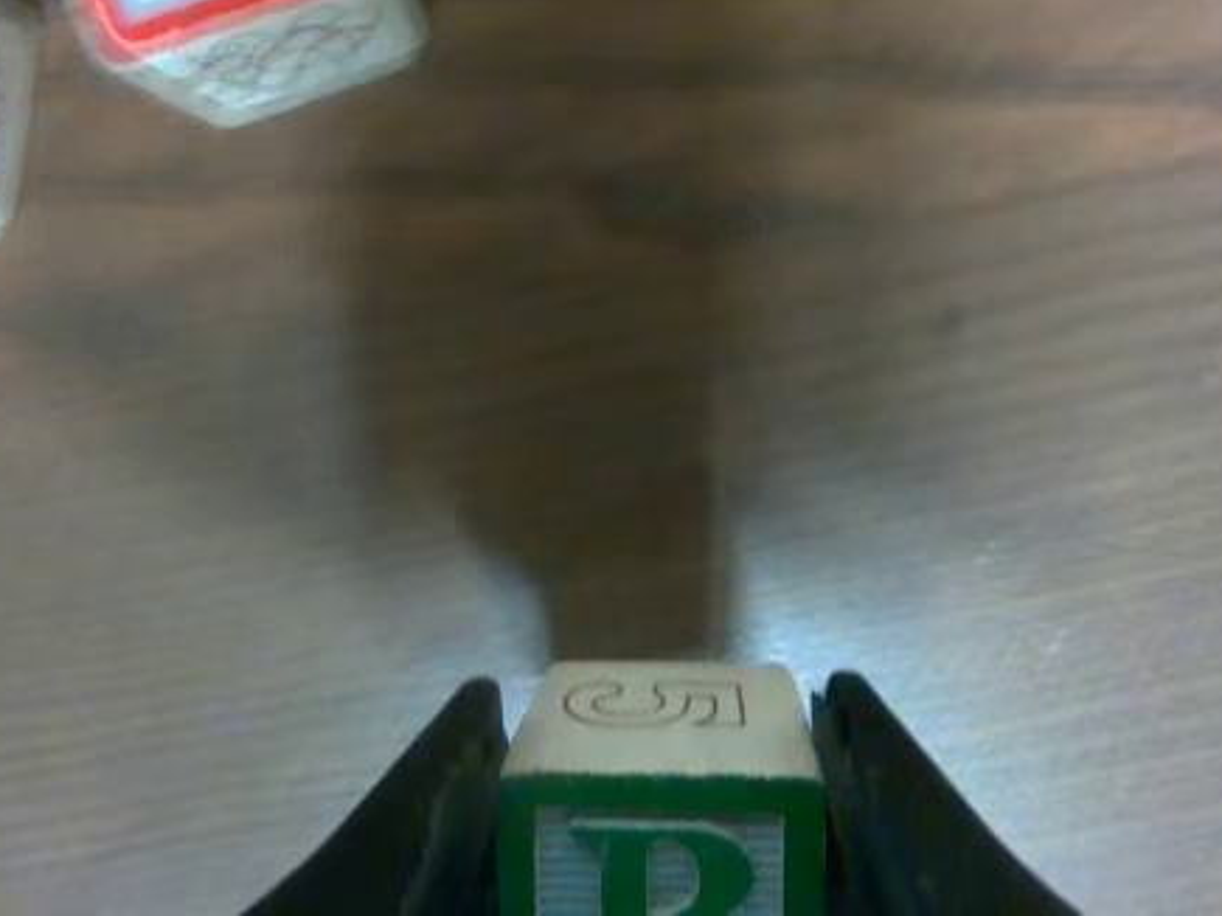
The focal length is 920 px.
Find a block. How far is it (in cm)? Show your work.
Position in the image: (664, 813)
Edge pixels: (504, 789), (821, 789)
Size in the image = 821 − 504 = 317 px
Physical size ≈ 2.7 cm
Depth = focal length × physical size ÷ size in the image = 920 × 2.7 ÷ 317 = 7.8 cm
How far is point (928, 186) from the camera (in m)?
0.130
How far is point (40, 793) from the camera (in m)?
0.134
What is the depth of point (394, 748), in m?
0.136
